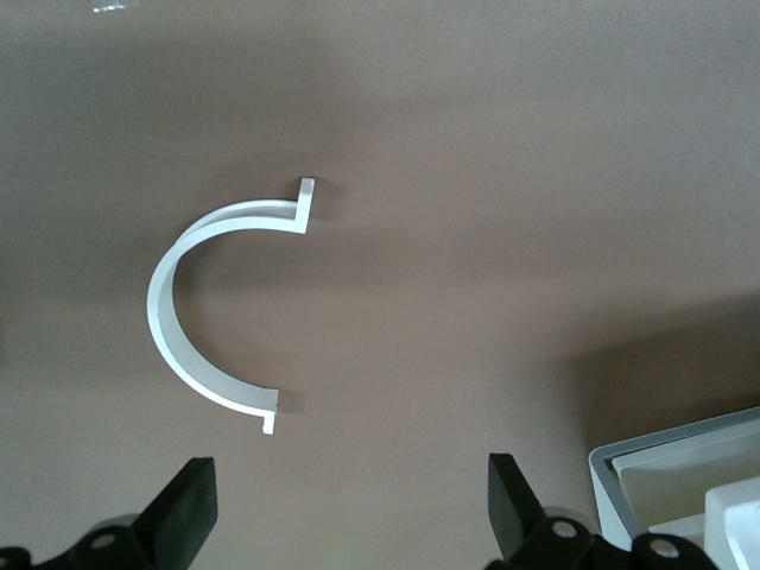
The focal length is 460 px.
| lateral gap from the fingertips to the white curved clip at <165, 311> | Left by 13.5 cm |
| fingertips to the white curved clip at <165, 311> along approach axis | 14.4 cm |
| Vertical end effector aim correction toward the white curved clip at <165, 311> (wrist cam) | Up |
